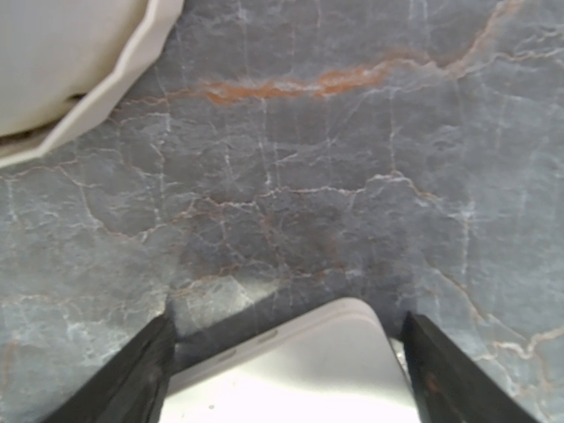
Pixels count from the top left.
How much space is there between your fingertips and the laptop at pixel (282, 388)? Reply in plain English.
The laptop at pixel (282, 388) lies roughly 0.014 meters from the fingertips.

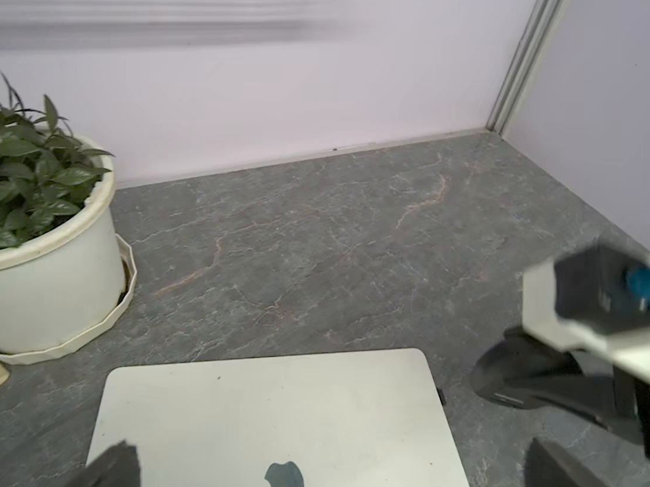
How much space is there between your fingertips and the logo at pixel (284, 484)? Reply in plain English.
The logo at pixel (284, 484) lies roughly 0.263 meters from the fingertips.

